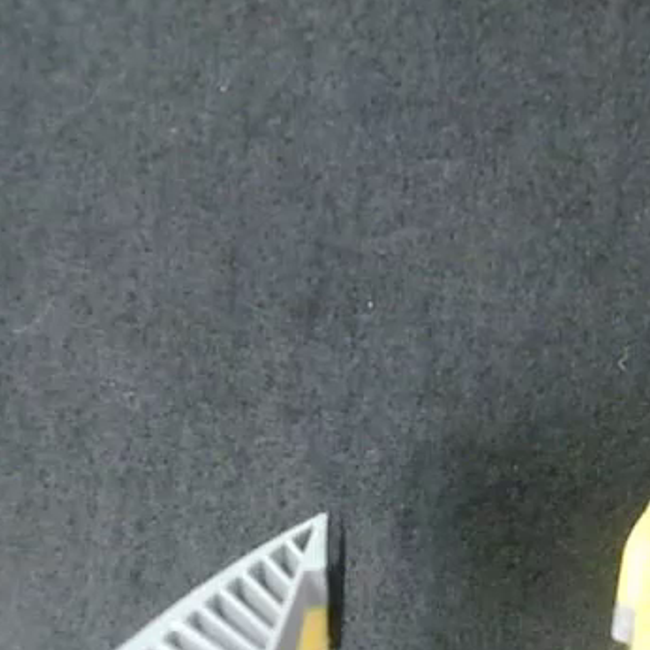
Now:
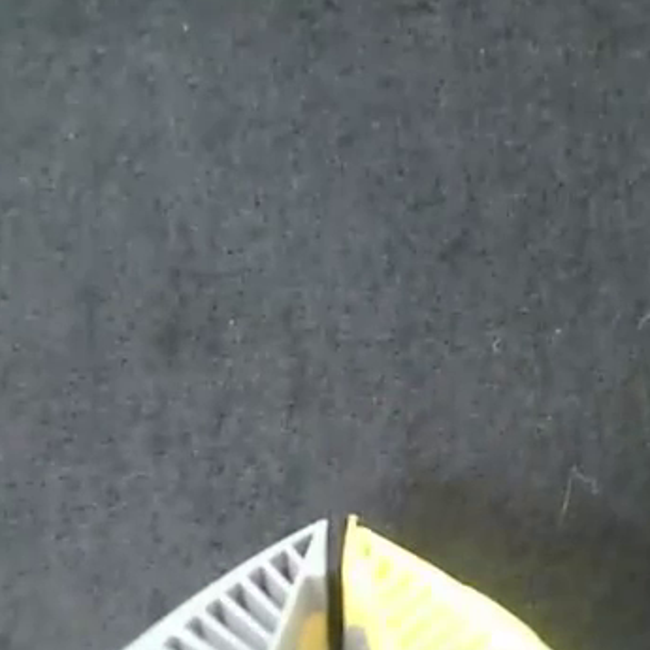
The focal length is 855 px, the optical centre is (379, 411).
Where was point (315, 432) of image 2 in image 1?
[440, 422]
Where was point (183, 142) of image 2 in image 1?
[338, 112]
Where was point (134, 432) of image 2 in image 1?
[268, 399]
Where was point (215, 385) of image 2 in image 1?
[349, 364]
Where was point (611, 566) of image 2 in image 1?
out of view
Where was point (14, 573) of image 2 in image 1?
[146, 516]
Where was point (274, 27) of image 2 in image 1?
out of view
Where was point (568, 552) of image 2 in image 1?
out of view
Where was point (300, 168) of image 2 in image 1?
[453, 156]
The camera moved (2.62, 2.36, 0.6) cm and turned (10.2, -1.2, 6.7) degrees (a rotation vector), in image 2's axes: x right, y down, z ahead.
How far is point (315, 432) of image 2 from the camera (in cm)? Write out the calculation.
Same point in image 1: (440, 422)
Lens distortion: small
Without the rotation = (440, 422) rotated by (-10.2, 1.2, -6.7) degrees = (469, 568)
Shift in x = 469 - 315 = 154 px
Pixels from centre = 469 - 379 = 90 px
Depth = (focal length * move right - pixels from centre * move ahead) / shift = (855 * 2.62 - 90 * 0.6) / 154 = (2240.1 - 54) / 154 = 2186.1 / 154 = 14.2 cm
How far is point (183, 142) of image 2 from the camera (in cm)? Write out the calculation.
Same point in image 1: (338, 112)
Lens distortion: small
Without the rotation = (338, 112) rotated by (-10.2, 1.2, -6.7) degrees = (333, 280)
Shift in x = 333 - 183 = 150 px
Pixels from centre = 333 - 379 = -46 px
Depth = (focal length * move right - pixels from centre * move ahead) / shift = (855 * 2.62 - (-46) * 0.6) / 150 = (2240.1 - (-27.6)) / 150 = 2267.7 / 150 = 15.1 cm
